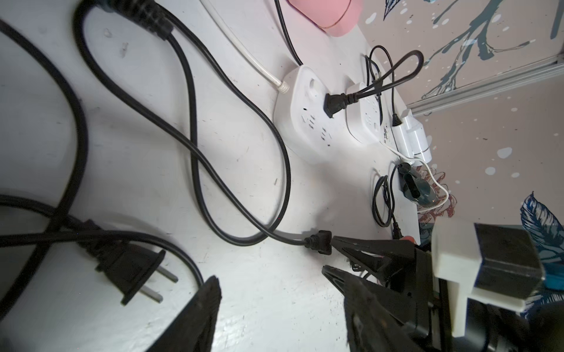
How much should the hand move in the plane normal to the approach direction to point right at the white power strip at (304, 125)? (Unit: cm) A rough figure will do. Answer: right 3cm, up 3cm
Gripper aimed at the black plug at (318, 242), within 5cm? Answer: no
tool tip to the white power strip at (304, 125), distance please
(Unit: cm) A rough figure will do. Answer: about 16cm
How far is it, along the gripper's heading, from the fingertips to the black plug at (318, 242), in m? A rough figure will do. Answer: about 0.11m
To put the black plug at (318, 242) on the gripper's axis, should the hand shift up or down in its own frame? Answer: down
